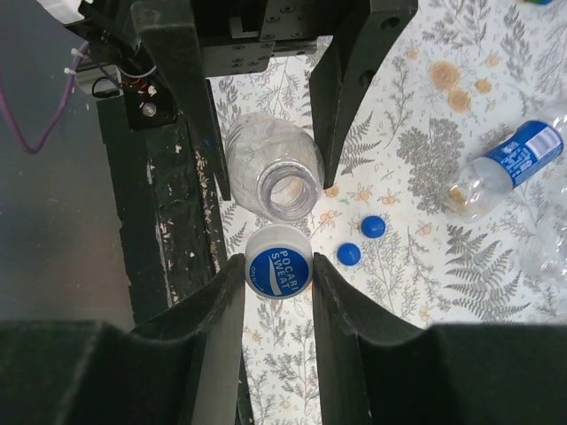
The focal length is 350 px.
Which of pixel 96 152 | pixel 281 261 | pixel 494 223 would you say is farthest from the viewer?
pixel 96 152

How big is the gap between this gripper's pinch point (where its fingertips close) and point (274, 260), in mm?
9

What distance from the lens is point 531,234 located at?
45.3cm

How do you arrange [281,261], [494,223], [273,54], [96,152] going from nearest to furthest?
[281,261], [273,54], [494,223], [96,152]

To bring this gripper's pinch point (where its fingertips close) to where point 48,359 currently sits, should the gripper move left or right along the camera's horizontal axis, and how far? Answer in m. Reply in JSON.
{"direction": "left", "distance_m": 0.021}

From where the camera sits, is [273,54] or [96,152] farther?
[96,152]

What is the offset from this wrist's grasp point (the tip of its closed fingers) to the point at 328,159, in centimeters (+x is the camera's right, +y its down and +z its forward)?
(2.8, -5.4, 6.3)

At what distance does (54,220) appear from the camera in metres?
0.49

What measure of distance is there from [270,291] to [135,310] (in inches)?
15.58

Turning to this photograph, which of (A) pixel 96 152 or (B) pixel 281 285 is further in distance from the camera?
(A) pixel 96 152

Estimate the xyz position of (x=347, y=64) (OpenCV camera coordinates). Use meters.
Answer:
(0.030, -0.073, 0.165)

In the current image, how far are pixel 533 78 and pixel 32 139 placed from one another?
709mm

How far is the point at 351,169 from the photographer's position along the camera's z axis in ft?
1.55

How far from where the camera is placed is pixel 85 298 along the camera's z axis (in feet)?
1.58

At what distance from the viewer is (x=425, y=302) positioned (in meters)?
0.46

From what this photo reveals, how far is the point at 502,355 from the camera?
0.107 feet

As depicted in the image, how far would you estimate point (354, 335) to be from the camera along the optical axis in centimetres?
6.5

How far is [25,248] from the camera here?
1.610 ft

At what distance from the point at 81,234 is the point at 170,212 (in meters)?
0.13

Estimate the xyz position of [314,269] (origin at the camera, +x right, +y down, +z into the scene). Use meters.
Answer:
(0.011, 0.019, 0.127)

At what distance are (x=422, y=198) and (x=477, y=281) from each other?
12.9cm

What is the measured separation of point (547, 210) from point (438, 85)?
22.0cm

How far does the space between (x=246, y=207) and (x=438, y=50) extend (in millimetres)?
418

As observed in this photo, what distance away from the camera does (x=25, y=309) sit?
0.49m

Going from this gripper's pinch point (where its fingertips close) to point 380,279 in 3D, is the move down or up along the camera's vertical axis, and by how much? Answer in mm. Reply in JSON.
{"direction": "down", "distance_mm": 64}

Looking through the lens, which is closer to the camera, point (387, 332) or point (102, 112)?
point (387, 332)

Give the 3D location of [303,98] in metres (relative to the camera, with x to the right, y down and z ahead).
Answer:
(0.027, -0.163, 0.482)
